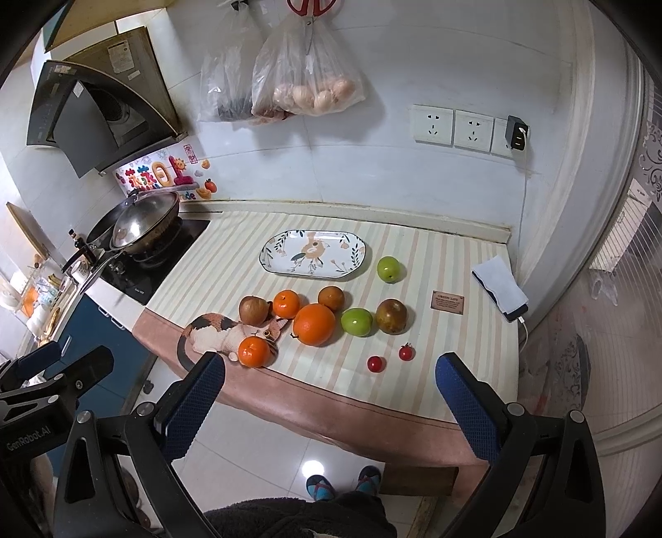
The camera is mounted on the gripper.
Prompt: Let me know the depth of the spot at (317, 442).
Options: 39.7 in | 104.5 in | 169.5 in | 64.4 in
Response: 39.7 in

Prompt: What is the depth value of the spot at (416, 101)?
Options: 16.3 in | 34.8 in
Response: 16.3 in

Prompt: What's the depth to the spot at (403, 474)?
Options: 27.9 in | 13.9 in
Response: 27.9 in

